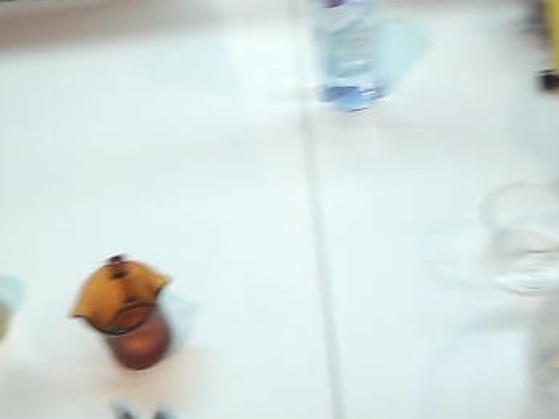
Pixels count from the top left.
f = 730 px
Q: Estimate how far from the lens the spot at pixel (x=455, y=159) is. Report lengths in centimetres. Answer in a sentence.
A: The camera sees the spot at pixel (x=455, y=159) at a depth of 63.5 centimetres.
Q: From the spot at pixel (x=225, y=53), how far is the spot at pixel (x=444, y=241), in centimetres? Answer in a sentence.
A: Measured point to point, the spot at pixel (x=225, y=53) and the spot at pixel (x=444, y=241) are 31.5 centimetres apart.
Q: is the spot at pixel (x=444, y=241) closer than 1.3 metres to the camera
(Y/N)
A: Y
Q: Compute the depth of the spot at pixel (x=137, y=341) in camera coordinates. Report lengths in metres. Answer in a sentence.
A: The range from the camera to the spot at pixel (x=137, y=341) is 0.508 metres.
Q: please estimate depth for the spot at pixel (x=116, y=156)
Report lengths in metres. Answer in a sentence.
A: From the lens, the spot at pixel (x=116, y=156) is about 0.679 metres away.
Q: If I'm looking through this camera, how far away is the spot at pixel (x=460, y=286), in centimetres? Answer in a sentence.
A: Relative to the camera, the spot at pixel (x=460, y=286) sits at a depth of 55.7 centimetres.
